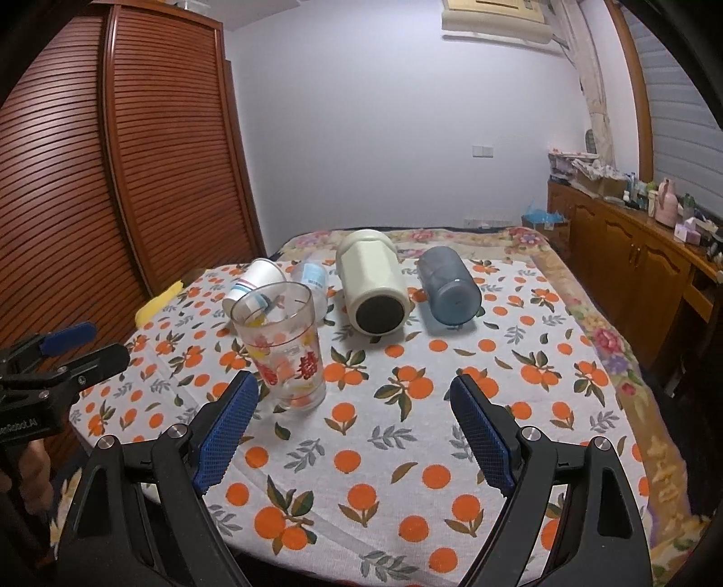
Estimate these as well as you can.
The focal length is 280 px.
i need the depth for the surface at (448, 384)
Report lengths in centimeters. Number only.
24

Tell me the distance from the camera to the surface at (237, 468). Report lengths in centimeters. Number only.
18

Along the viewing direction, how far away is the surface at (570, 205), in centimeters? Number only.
144

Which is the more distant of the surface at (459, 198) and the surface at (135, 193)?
surface at (459, 198)

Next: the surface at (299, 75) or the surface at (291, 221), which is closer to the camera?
surface at (299, 75)

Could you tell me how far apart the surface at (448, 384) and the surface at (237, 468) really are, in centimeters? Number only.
20

